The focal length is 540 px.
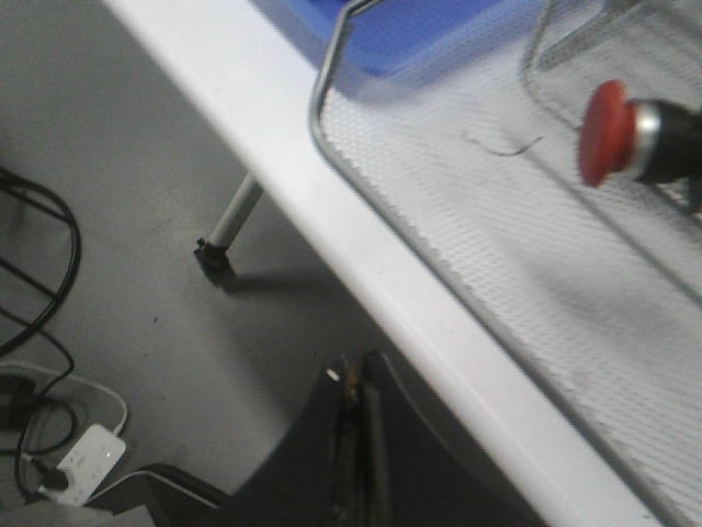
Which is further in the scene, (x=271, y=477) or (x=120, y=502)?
(x=120, y=502)

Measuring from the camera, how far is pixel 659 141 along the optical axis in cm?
18.3

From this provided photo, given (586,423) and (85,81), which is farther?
(85,81)

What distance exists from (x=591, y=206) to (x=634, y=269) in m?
0.042

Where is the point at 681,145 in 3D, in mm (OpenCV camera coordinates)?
(113, -36, 184)

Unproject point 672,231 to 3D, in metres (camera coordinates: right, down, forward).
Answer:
(0.176, -0.011, 0.295)

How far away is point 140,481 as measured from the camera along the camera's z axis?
825mm

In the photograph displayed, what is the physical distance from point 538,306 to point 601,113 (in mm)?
114

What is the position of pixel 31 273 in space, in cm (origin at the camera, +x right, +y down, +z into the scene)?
(-64.7, 4.7, 111.5)

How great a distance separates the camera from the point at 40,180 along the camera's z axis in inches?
48.30

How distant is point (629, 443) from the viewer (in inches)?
9.48

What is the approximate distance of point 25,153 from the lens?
1262mm

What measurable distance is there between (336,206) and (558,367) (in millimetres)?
142

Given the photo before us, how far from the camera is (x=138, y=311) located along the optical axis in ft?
3.542

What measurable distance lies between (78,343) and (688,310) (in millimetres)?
1053

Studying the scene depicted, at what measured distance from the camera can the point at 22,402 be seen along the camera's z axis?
3.261 ft

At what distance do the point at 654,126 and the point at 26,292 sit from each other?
3.930ft

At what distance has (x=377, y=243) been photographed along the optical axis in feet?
0.963

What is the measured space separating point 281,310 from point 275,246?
0.144 meters

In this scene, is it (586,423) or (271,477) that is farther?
(586,423)

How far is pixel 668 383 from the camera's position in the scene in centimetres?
25.4

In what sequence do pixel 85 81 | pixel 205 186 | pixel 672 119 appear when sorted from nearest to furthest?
pixel 672 119, pixel 205 186, pixel 85 81

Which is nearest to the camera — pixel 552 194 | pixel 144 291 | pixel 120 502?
pixel 552 194
